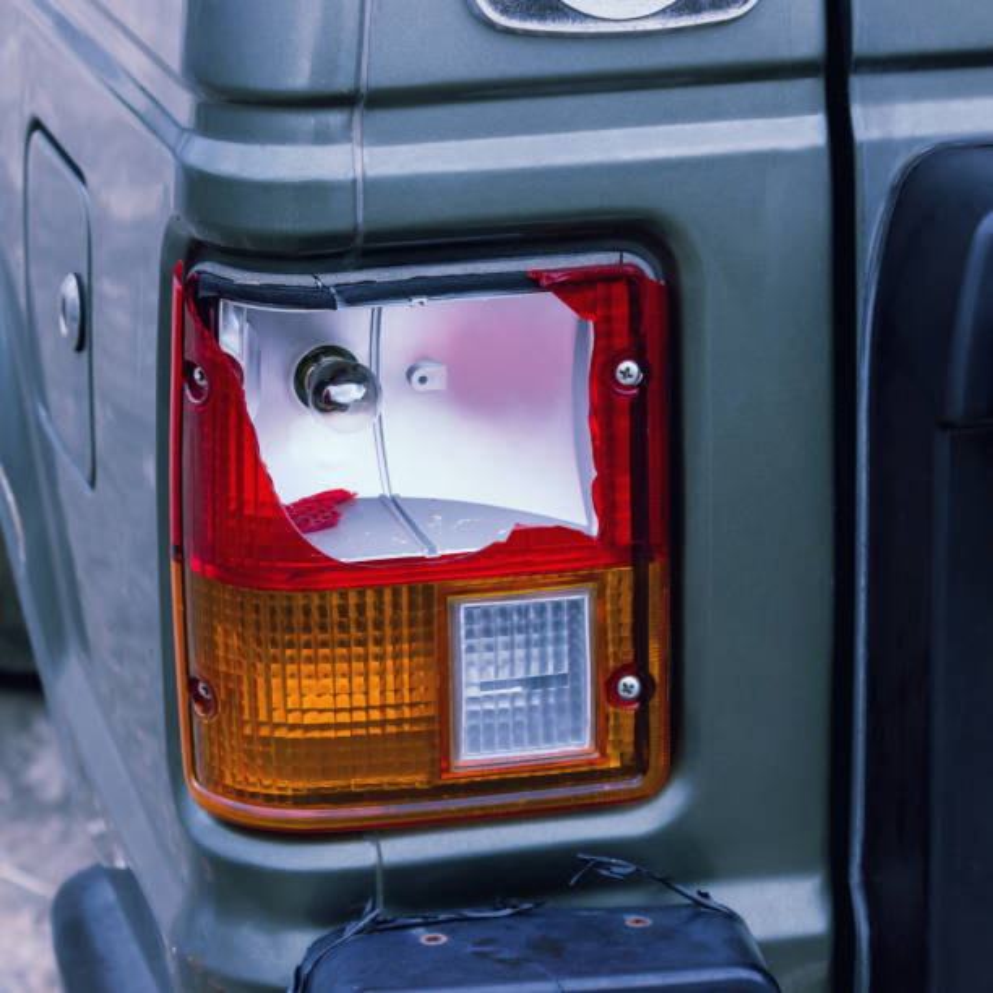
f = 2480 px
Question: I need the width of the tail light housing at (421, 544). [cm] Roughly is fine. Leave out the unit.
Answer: 16

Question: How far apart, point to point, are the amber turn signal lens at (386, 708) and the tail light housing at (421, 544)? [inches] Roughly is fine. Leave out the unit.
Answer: 2

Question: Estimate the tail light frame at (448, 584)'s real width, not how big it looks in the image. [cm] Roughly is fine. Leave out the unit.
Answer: 17

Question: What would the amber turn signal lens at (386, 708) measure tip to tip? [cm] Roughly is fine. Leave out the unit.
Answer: 16

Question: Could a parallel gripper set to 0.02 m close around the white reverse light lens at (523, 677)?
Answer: No

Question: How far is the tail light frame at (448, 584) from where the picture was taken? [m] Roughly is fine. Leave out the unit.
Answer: 0.82

